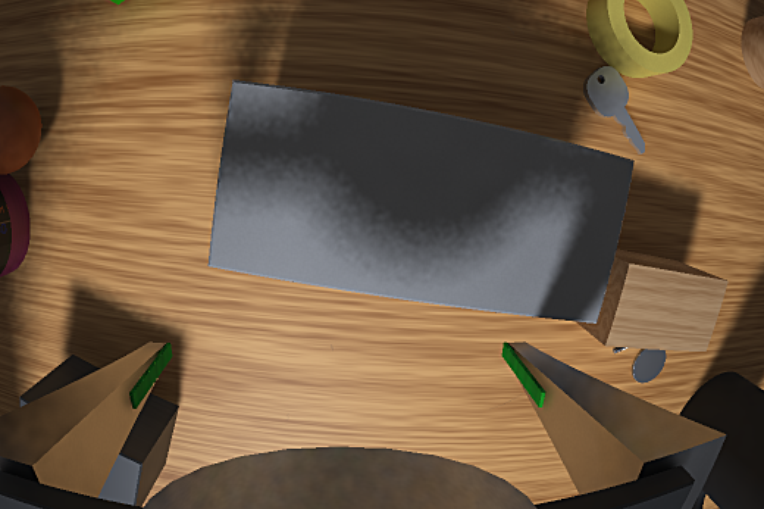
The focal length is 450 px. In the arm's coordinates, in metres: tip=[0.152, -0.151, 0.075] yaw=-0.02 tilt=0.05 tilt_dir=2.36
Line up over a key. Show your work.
Key: at (611, 102)
Spot straight below the gripper: (341, 302)
Offset right in the picture ≈ 0.118 m
Offset up in the picture ≈ 0.088 m
Picture right, in the arm's axes = (cos(yaw), sin(yaw)) = (cos(-0.02), sin(-0.02)) = (1.000, -0.020)
Picture up, in the arm's axes = (-sin(yaw), cos(yaw)) = (0.020, 1.000)
Move = offset right * picture right + offset up * picture up = 0.118 * (1.000, -0.020) + 0.088 * (0.020, 1.000) = (0.120, 0.086) m
New position = tip + move = (0.152, -0.151) + (0.120, 0.086) = (0.272, -0.065) m
Distance to move = sqrt(0.120^2 + 0.086^2) = 0.148 m
Lined up before the move (within 0.02 m)? 0.148 >= 0.02, so no
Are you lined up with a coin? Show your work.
Coin: at (648, 364)
Spot straight below the gripper: (341, 302)
Offset right in the picture ≈ 0.160 m
Offset up in the picture ≈ -0.040 m
Picture right, in the arm's axes = (cos(yaw), sin(yaw)) = (cos(-0.02), sin(-0.02)) = (1.000, -0.020)
Picture up, in the arm's axes = (-sin(yaw), cos(yaw)) = (0.020, 1.000)
Move = offset right * picture right + offset up * picture up = 0.160 * (1.000, -0.020) + (-0.040) * (0.020, 1.000) = (0.159, -0.043) m
New position = tip + move = (0.152, -0.151) + (0.159, -0.043) = (0.311, -0.194) m
Distance to move = sqrt(0.159^2 + (-0.043)^2) = 0.165 m
Lined up (within 0.02 m)? 0.165 >= 0.02, so no
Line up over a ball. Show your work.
Ball: at (0, 130)
Spot straight below the gripper: (341, 302)
Offset right in the picture ≈ -0.138 m
Offset up in the picture ≈ 0.075 m
Picture right, in the arm's axes = (cos(yaw), sin(yaw)) = (cos(-0.02), sin(-0.02)) = (1.000, -0.020)
Picture up, in the arm's axes = (-sin(yaw), cos(yaw)) = (0.020, 1.000)
Move = offset right * picture right + offset up * picture up = -0.138 * (1.000, -0.020) + 0.075 * (0.020, 1.000) = (-0.137, 0.078) m
New position = tip + move = (0.152, -0.151) + (-0.137, 0.078) = (0.015, -0.073) m
Distance to move = sqrt((-0.137)^2 + 0.078^2) = 0.158 m
Lined up before the move (within 0.02 m)? 0.158 >= 0.02, so no
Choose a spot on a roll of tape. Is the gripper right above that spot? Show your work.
Roll of tape: at (660, 11)
Spot straight below the gripper: (341, 302)
Offset right in the picture ≈ 0.146 m
Offset up in the picture ≈ 0.135 m
Picture right, in the arm's axes = (cos(yaw), sin(yaw)) = (cos(-0.02), sin(-0.02)) = (1.000, -0.020)
Picture up, in the arm's axes = (-sin(yaw), cos(yaw)) = (0.020, 1.000)
Move = offset right * picture right + offset up * picture up = 0.146 * (1.000, -0.020) + 0.135 * (0.020, 1.000) = (0.149, 0.132) m
New position = tip + move = (0.152, -0.151) + (0.149, 0.132) = (0.301, -0.019) m
Distance to move = sqrt(0.149^2 + 0.132^2) = 0.199 m
Lined up (within 0.02 m)? 0.199 >= 0.02, so no
